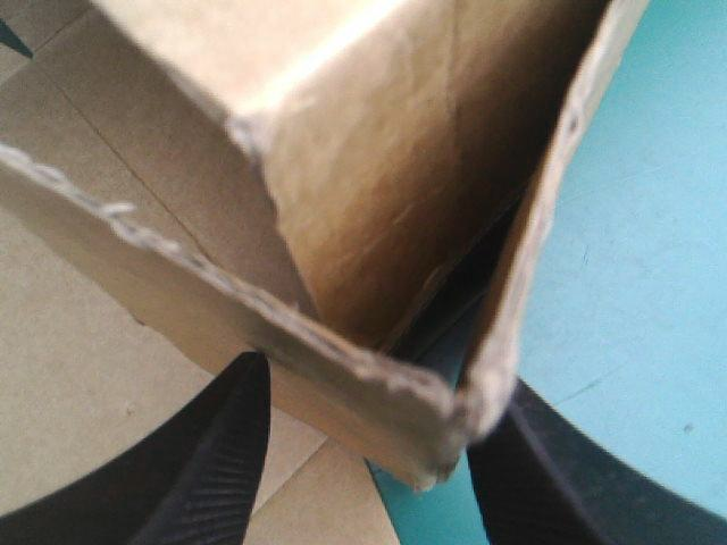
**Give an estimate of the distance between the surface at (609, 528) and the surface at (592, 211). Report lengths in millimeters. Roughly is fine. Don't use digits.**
two hundred thirteen millimetres

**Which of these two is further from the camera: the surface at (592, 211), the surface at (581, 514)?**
the surface at (592, 211)

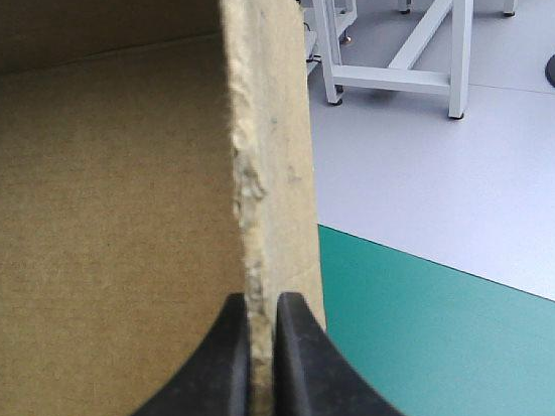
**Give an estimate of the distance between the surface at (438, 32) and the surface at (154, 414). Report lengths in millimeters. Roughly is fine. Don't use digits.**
three thousand one hundred forty-four millimetres

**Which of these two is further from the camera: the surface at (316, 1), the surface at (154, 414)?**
the surface at (316, 1)

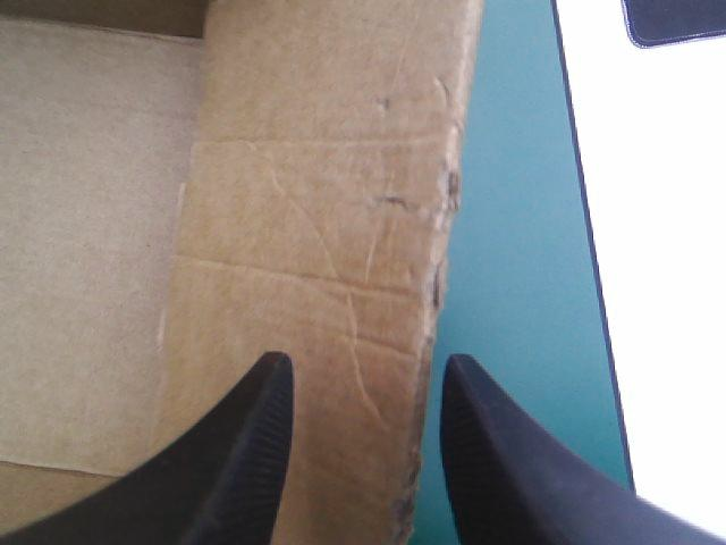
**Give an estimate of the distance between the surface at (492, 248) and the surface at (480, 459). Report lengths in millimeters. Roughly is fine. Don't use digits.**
one hundred fifty-five millimetres

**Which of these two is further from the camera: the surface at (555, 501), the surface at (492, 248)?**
the surface at (492, 248)

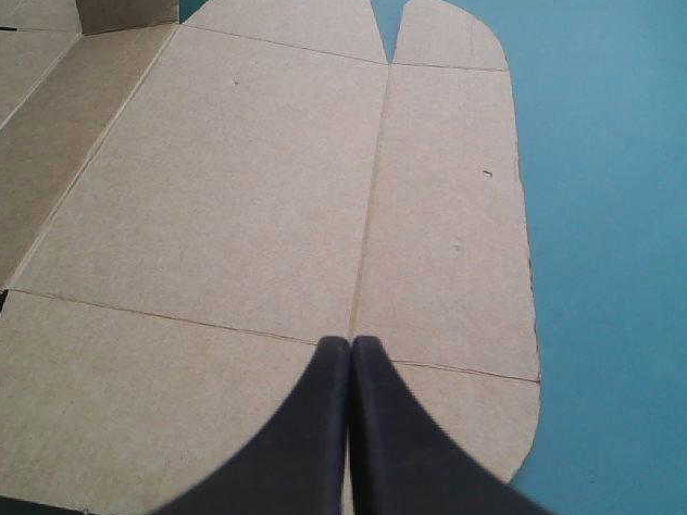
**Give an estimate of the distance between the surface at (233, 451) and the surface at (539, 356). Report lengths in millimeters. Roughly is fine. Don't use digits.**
one hundred sixty-five millimetres

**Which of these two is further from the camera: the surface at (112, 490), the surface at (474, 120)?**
the surface at (474, 120)

